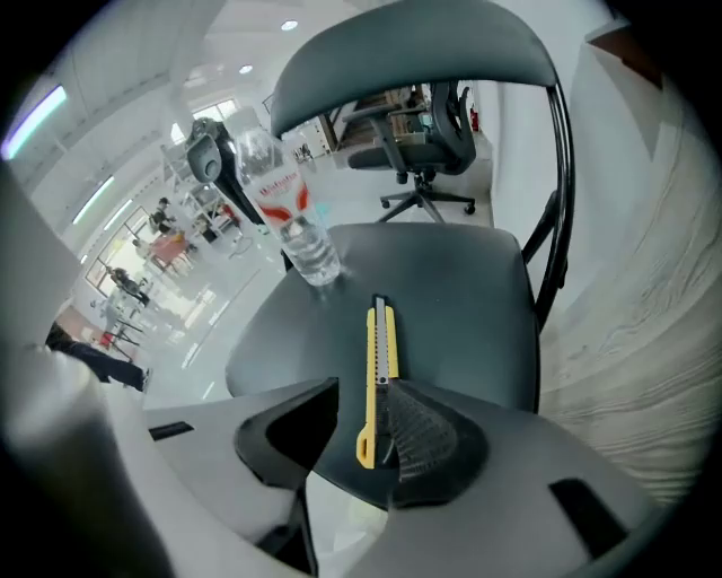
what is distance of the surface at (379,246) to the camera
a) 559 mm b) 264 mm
b) 264 mm
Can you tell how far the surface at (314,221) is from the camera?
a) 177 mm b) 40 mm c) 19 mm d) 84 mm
a) 177 mm
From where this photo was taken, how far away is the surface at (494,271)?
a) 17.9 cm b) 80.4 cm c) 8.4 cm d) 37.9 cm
a) 17.9 cm
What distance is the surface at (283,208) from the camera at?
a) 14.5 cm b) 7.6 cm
a) 14.5 cm
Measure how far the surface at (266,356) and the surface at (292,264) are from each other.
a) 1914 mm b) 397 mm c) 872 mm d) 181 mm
d) 181 mm
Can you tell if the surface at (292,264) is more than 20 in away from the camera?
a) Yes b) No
b) No
